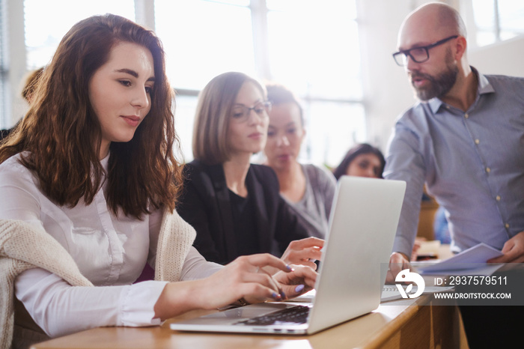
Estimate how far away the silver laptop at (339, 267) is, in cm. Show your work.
Opposite edges: (227, 333), (403, 181)
Real span ≈ 38.2 cm
Apparent span = √((403 − 227)² + (333 − 181)²) = 233 px
Focal length ≈ 520 px
Distance = focal length × real span ÷ apparent span = 520 × 38.2 ÷ 233 = 85.3 cm
